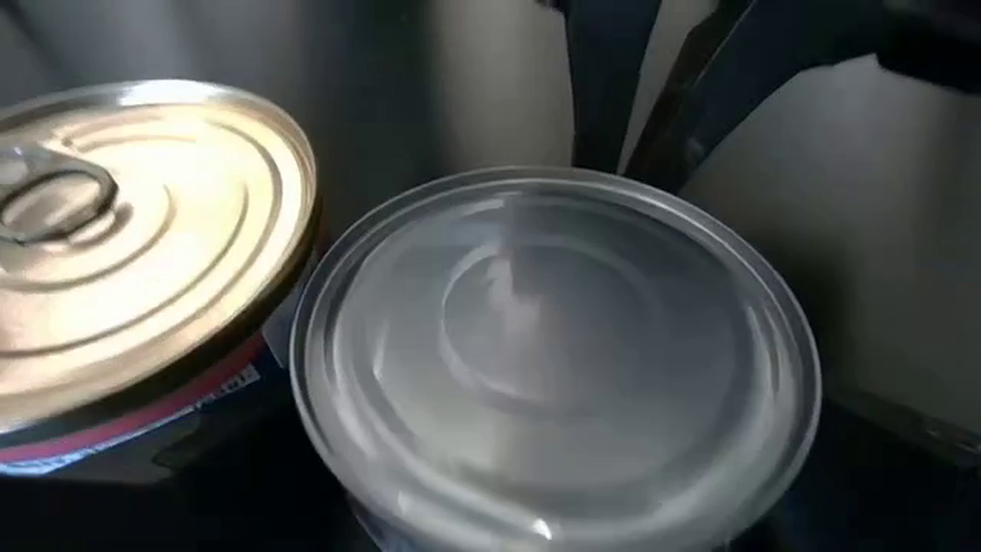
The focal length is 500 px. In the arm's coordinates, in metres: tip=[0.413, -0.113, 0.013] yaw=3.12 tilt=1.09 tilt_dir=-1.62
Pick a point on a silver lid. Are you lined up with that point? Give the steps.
Silver lid: pixel (557, 384)
Where the gripper would land if lowered straight down: (540, 367)
Gap right in the image ≈ -0.001 m
Gap up in the image ≈ -0.016 m
Image right, in the arm's axes = (cos(yaw), sin(yaw)) = (cos(3.12), sin(3.12)) = (-1.000, 0.022)
Image up, in the arm's axes = (-sin(yaw), cos(yaw)) = (-0.022, -1.000)
Move = gap right × image right + gap up × image up = -0.001 × (-1.000, 0.022) + (-0.016) × (-0.022, -1.000) = (0.001, 0.016) m
Goal = tip + move = (0.413, -0.113) + (0.001, 0.016) = (0.414, -0.097) m
Length of the move = √(0.001² + 0.016²) = 0.016 m
Lined up (within 0.02 m)? 0.016 < 0.02, so yes
